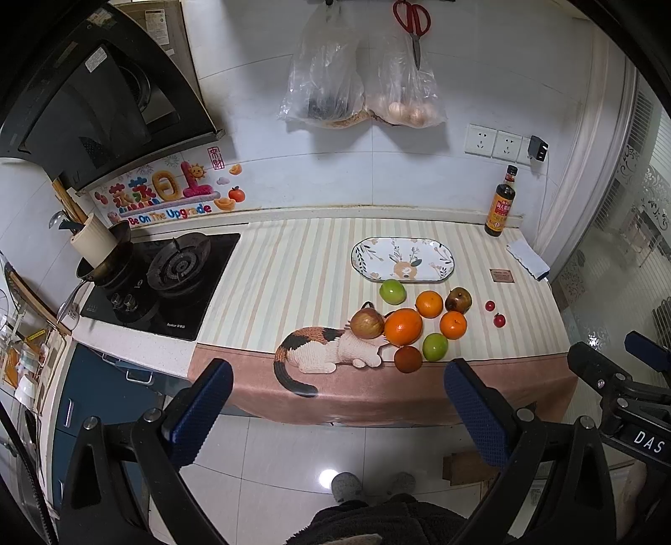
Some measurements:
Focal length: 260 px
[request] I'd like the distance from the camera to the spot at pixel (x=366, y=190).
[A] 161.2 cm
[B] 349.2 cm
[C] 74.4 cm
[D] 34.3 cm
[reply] [C] 74.4 cm
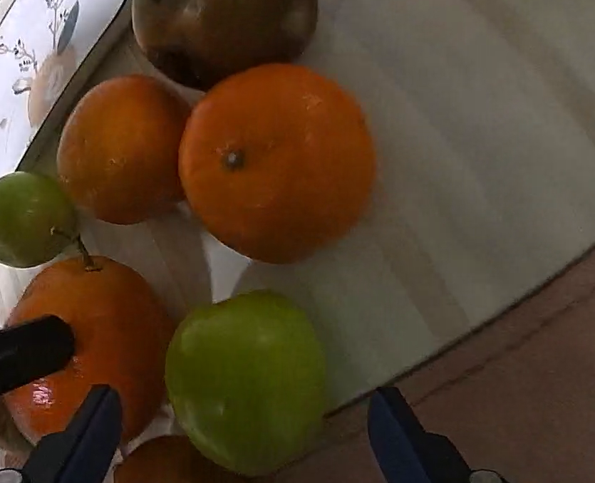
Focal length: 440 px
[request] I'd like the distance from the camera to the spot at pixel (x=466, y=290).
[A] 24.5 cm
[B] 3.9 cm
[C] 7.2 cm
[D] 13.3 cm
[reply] [D] 13.3 cm
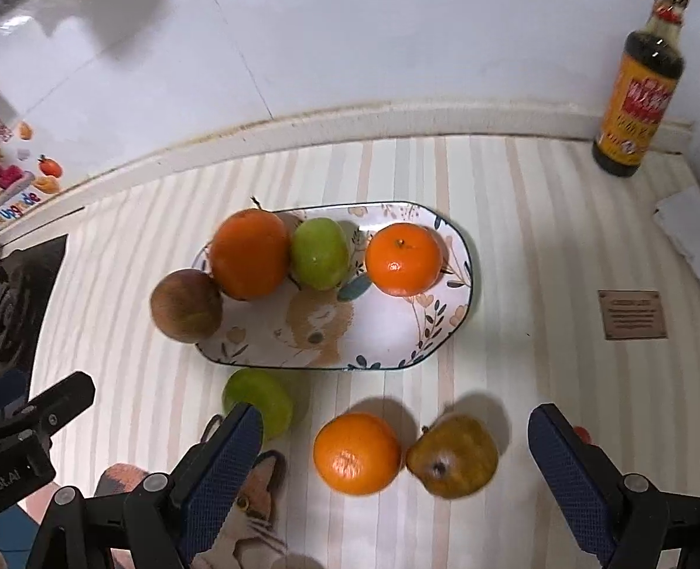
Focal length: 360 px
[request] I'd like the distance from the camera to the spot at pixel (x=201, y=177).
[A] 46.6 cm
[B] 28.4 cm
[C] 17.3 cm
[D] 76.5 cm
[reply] [A] 46.6 cm
